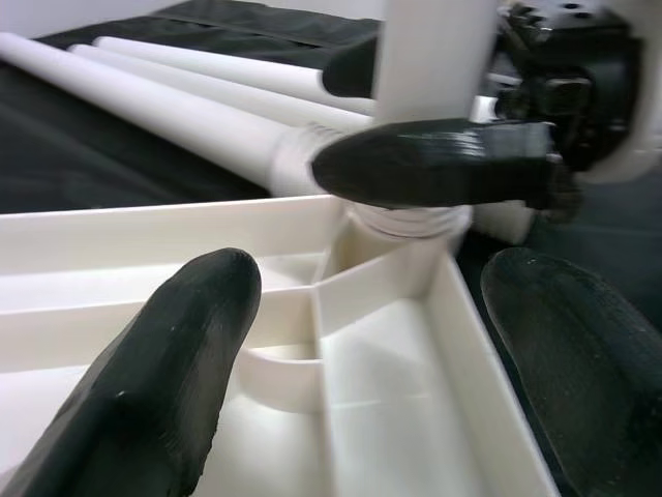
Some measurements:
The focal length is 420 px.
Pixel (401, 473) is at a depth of 13.8cm.
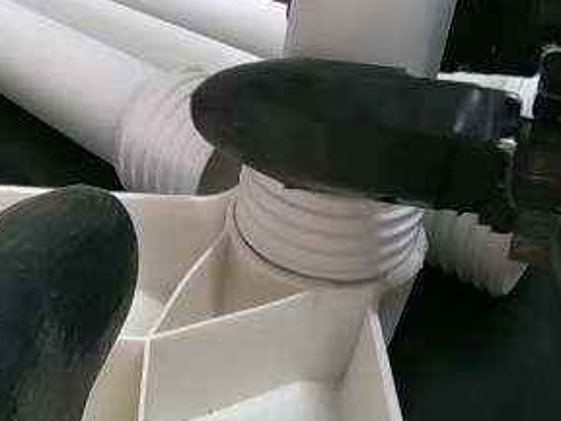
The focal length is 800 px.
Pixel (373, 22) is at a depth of 15.9cm.
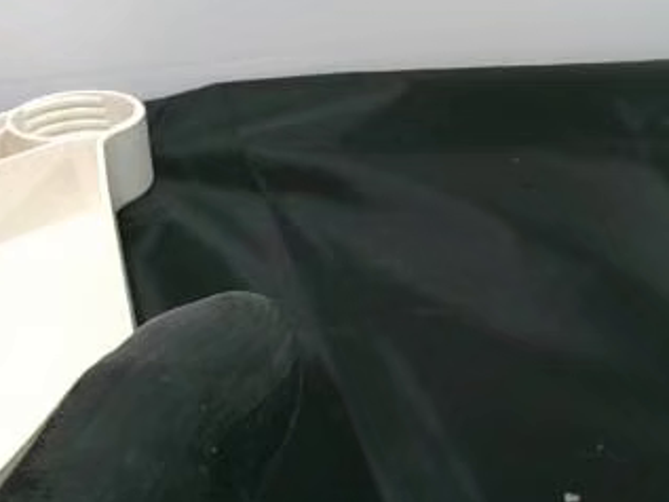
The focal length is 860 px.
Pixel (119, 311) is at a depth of 31.2cm.
